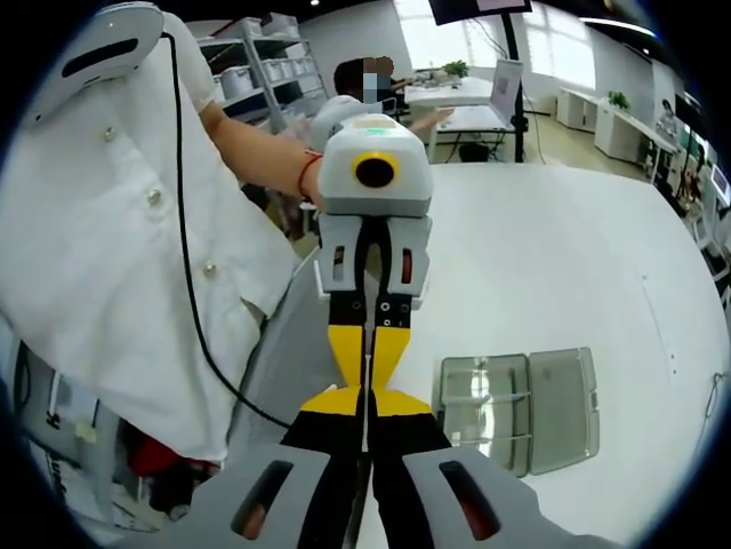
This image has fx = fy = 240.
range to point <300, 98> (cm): 215.2
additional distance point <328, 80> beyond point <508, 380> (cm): 220.9
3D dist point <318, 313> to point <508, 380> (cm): 27.3
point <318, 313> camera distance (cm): 29.4
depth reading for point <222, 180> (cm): 20.2
